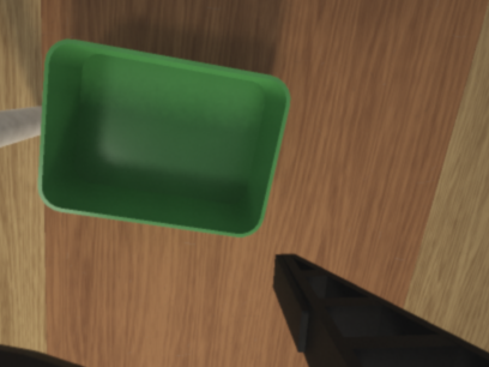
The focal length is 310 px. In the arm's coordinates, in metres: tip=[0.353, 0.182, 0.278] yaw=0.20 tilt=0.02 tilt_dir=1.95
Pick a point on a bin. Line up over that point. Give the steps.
Bin: at (158, 138)
Spot straight below the gripper: (170, 135)
Error right in the image ~ -0.014 m
Error up in the image ~ -0.003 m
Image right, in the arm's axes = (cos(yaw), sin(yaw)) = (cos(0.20), sin(0.20)) = (0.980, 0.199)
Image up, in the arm's axes = (-sin(yaw), cos(yaw)) = (-0.199, 0.980)
Move = error right * image right + error up * image up = -0.014 * (0.980, 0.199) + (-0.003) * (-0.199, 0.980) = (-0.013, -0.006) m
New position = tip + move = (0.353, 0.182) + (-0.013, -0.006) = (0.340, 0.176) m
Distance to move = sqrt((-0.013)**2 + (-0.006)**2) = 0.014 m
Lined up to begin with (within 0.02 m)? 0.014 < 0.02, so yes
